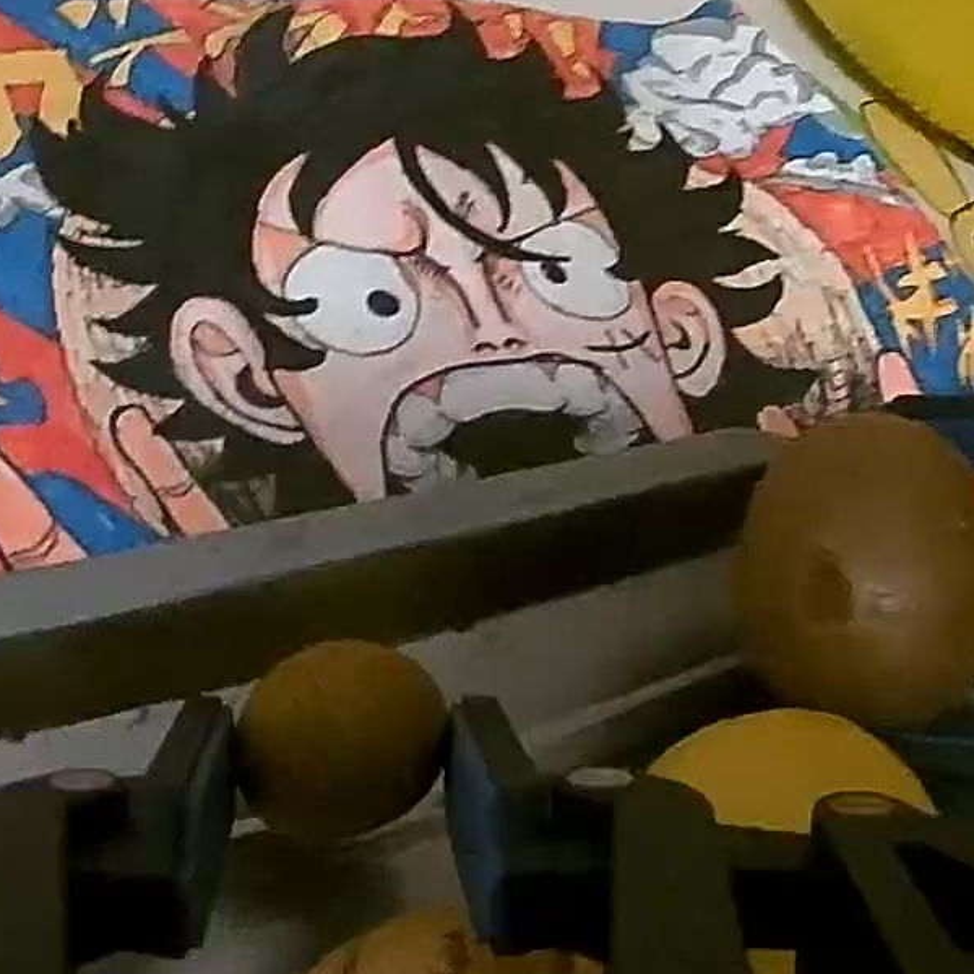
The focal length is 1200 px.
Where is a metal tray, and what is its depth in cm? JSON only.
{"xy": [68, 612], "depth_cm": 17.1}
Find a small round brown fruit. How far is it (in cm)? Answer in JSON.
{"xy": [340, 742], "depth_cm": 15.2}
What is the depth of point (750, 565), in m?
0.185
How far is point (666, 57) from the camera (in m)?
0.345
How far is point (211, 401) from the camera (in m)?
0.222
